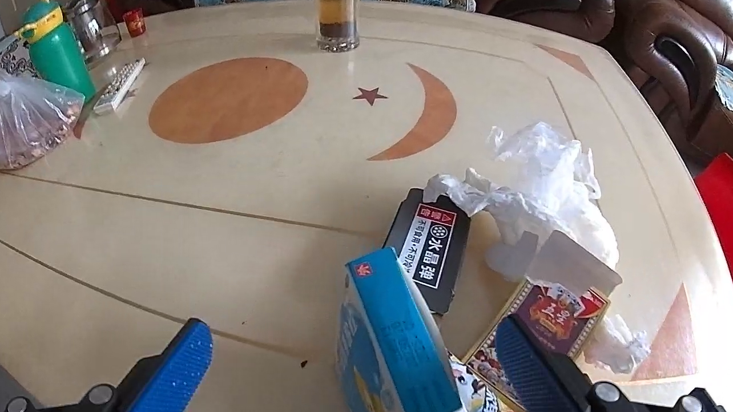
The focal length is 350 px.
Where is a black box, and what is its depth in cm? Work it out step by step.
Position in the image: (430, 247)
Endpoints: (385, 240), (462, 260)
Size in pixels = √((462 - 385)² + (260 - 240)²) = 80 px
Actual size ≈ 5.2 cm
Depth = focal length · actual size / size in pixels = 350 · 5.2 / 80 = 22.8 cm
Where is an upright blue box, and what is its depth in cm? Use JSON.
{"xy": [393, 346], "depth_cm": 10.3}
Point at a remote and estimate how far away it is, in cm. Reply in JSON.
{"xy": [119, 84], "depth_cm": 41.3}
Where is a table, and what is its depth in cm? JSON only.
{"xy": [254, 210], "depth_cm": 28.4}
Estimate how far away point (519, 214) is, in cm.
21.5
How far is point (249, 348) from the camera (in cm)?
21.4
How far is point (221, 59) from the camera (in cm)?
46.1
